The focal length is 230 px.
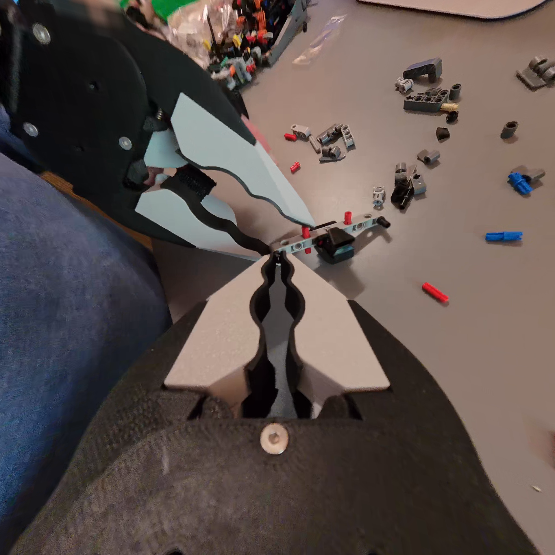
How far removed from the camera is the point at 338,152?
8.47 inches

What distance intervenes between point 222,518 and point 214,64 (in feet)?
1.491

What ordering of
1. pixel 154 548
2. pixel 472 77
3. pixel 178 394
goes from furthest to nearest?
pixel 472 77 → pixel 178 394 → pixel 154 548

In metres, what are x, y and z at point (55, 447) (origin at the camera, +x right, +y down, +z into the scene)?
(-0.117, 0.090, 0.123)

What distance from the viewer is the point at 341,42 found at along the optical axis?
284mm

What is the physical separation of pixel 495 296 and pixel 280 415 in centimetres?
14.8

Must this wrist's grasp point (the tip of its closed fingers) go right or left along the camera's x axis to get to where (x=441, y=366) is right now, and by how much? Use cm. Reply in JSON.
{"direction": "right", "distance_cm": 9.2}

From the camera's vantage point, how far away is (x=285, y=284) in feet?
0.409

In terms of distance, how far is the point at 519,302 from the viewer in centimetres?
12.8

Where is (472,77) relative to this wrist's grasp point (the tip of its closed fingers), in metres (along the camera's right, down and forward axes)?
(0.163, -0.152, 0.042)

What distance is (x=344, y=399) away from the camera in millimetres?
60

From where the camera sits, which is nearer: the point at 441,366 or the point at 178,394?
the point at 178,394

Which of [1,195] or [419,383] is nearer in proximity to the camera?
[419,383]

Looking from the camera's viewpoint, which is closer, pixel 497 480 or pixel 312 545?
pixel 312 545

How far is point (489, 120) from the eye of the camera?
175mm

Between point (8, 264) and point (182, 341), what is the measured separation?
5.10 inches

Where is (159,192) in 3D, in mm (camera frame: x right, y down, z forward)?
(-68, -49, 135)

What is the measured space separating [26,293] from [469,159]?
296 millimetres

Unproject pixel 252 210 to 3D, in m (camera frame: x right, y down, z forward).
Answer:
(-0.025, -0.068, 0.237)

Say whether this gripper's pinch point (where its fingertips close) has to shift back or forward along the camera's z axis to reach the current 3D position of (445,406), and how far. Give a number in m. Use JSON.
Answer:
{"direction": "back", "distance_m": 0.093}

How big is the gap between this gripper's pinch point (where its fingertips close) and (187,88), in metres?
0.095

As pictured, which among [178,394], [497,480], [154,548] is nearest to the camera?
[154,548]

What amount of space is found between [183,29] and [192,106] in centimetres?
56.1

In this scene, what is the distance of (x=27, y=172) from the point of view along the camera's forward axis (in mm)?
176

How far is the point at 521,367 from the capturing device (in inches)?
4.67

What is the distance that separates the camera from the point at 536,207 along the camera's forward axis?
5.60 inches

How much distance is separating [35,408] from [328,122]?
0.311 meters
